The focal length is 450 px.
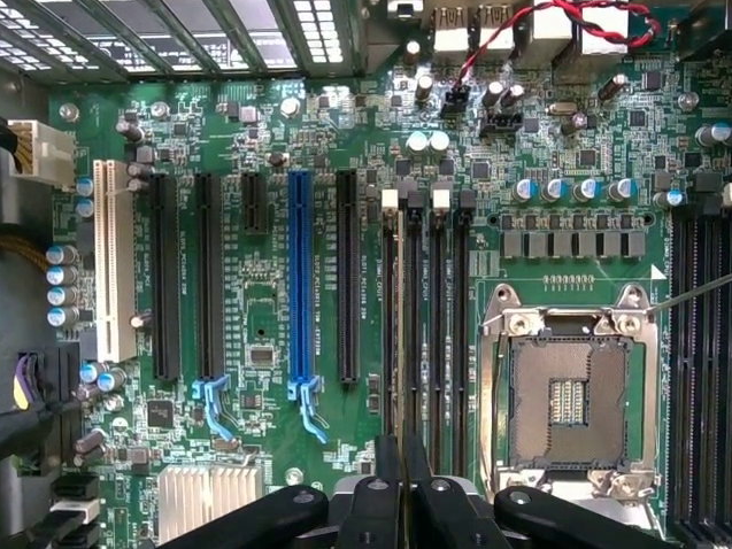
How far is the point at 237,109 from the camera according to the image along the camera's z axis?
0.201 meters

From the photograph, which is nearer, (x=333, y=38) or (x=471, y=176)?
(x=333, y=38)

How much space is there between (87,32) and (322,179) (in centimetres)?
12.5

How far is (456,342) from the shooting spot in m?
0.198

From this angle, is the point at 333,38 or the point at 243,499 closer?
the point at 333,38

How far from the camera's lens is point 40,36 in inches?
6.46

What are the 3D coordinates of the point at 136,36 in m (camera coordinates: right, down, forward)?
(-0.085, -0.088, 0.166)

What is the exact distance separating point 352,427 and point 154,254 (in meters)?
0.116

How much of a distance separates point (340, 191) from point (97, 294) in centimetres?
11.3

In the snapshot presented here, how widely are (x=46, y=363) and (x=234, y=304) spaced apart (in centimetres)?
8.0

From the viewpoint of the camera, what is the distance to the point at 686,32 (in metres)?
0.187

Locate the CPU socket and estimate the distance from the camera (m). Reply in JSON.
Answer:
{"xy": [568, 395], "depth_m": 0.196}

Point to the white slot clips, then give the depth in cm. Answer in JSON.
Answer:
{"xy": [441, 198], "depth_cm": 17.9}

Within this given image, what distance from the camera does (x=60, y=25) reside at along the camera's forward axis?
0.157 m

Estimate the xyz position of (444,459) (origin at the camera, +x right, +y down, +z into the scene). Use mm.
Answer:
(35, 82, 198)

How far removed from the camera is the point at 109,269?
0.190 m

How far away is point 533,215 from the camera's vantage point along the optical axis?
0.642 feet

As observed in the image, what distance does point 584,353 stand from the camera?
0.641ft
